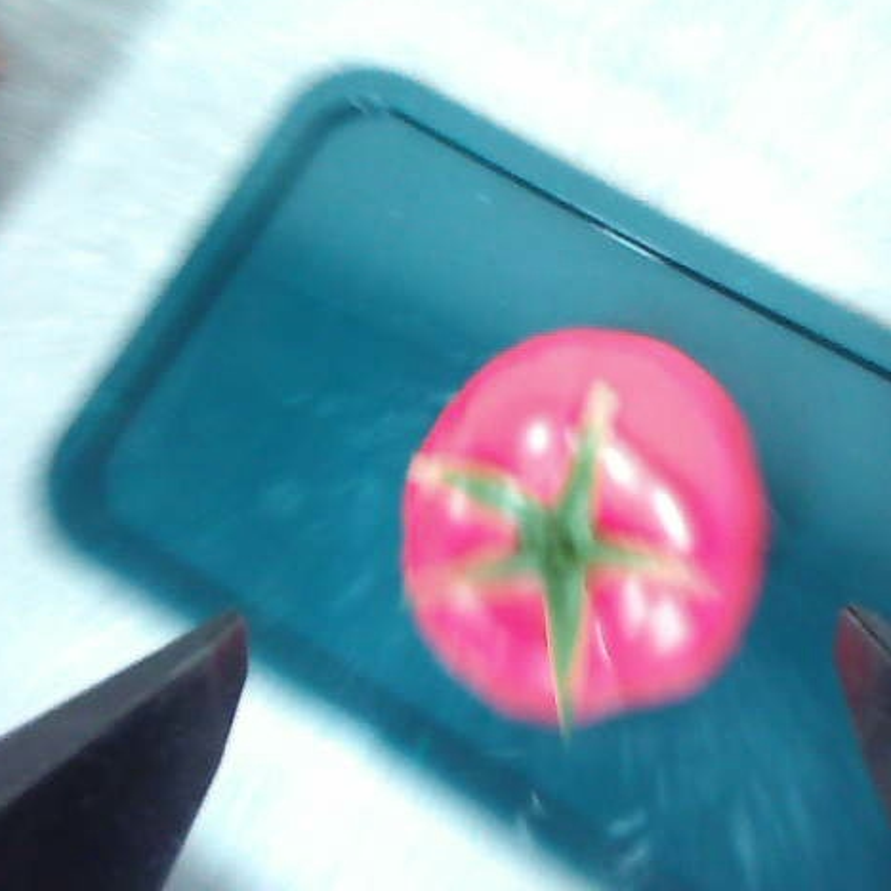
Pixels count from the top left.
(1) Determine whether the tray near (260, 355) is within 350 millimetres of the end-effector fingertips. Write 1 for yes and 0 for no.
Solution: 1
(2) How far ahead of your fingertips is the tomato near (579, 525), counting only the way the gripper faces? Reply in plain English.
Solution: To be level with the tomato near (579, 525), the gripper must still advance 33 millimetres.
